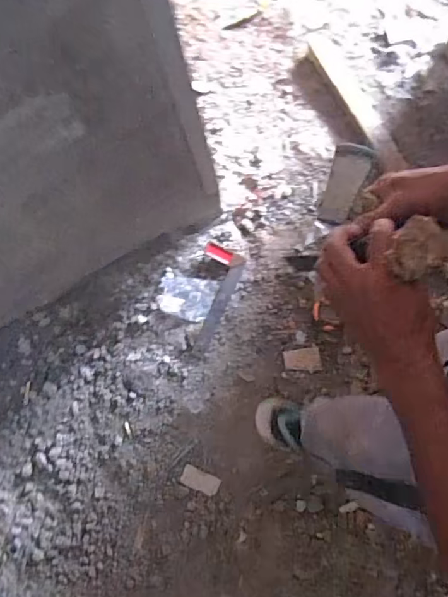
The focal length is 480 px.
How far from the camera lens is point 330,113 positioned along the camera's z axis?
1.623m

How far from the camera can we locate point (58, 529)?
4.391 feet

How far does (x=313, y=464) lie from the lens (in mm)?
1335

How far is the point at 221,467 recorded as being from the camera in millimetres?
1346

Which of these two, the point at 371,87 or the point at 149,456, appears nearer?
the point at 149,456

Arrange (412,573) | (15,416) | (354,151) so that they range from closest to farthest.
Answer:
(354,151)
(412,573)
(15,416)

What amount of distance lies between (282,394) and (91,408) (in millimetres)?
556

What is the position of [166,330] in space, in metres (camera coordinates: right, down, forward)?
(-0.168, 0.093, 1.394)

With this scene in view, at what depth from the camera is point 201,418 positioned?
1.371m

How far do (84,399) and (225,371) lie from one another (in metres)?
0.417

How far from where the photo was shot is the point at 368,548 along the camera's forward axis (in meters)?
1.285

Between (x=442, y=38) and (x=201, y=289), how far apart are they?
127.3 centimetres

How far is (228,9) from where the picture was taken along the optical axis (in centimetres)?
183.2

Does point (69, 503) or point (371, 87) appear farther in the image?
point (371, 87)

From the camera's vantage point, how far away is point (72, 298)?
138.4cm

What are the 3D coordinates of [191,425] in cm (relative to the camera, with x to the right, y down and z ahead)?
(-9.3, 36.2, 136.7)

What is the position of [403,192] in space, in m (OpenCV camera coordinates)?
(0.189, -0.112, 0.503)

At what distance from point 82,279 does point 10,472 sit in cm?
59.2

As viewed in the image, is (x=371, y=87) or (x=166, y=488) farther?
(x=371, y=87)

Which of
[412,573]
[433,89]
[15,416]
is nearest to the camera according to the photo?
[412,573]

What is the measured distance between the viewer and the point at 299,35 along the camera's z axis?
1779 millimetres

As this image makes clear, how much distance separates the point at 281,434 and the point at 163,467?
1.136ft

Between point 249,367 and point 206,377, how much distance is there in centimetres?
13.1
